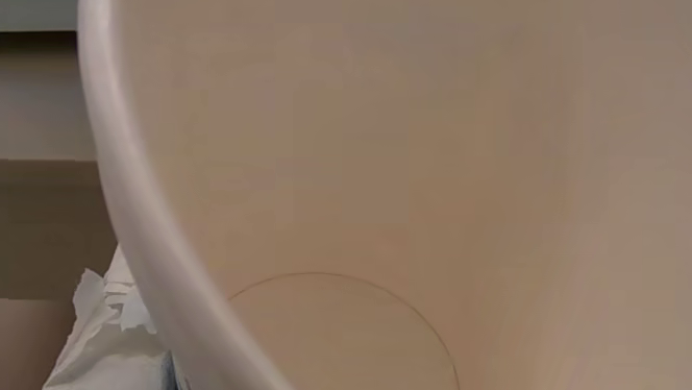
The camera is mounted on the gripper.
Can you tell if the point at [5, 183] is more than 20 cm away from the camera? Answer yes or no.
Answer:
yes
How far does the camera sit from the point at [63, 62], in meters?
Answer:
0.382 m
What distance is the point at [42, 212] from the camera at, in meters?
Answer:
0.327 m
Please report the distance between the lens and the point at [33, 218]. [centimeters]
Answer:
33.0 cm
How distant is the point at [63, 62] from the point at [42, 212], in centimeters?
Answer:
10.1 cm
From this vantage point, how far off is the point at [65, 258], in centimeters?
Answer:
34.8 cm
